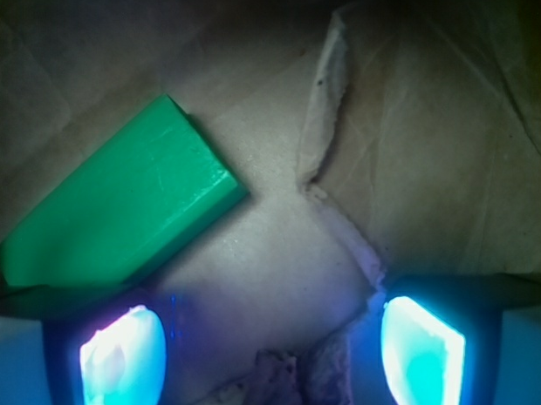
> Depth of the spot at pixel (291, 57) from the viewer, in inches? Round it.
3
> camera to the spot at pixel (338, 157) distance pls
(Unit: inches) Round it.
3
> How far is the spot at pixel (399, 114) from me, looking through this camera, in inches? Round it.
3
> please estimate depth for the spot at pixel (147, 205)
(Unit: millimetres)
60
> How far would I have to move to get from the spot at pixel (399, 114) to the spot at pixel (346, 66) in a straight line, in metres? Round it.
0.02
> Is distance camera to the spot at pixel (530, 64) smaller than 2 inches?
No
